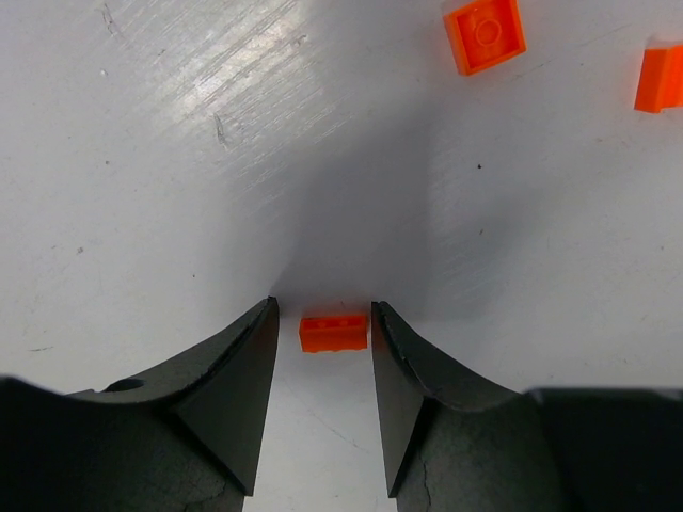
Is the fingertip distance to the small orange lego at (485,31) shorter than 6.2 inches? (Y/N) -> Y.
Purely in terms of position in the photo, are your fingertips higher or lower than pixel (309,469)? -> Higher.
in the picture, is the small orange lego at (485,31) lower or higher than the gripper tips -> Higher.
